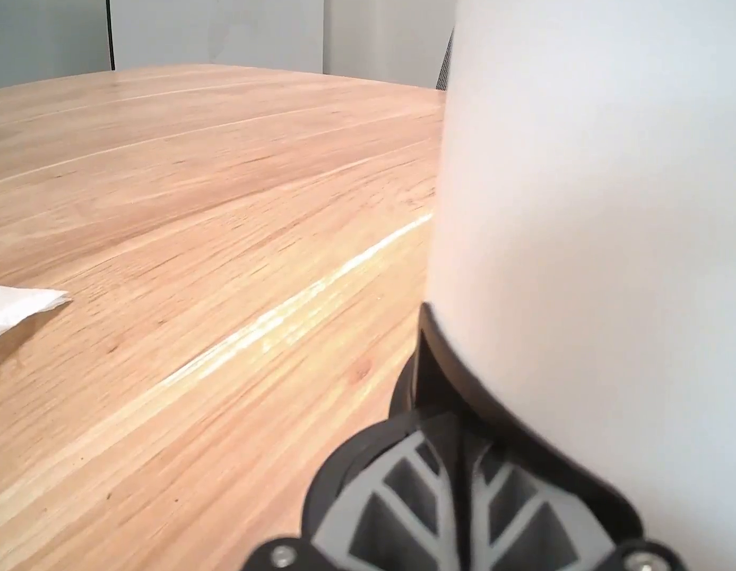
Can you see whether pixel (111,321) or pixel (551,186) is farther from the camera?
That would be pixel (111,321).

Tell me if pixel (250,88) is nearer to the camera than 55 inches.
Yes

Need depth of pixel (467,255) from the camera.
Approximately 3.8 inches.

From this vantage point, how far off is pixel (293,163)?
Around 15.6 inches.

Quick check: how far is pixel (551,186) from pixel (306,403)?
My estimate is 4.3 inches.

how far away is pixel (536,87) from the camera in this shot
Close to 3.0 inches.

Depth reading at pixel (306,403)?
6.3 inches.

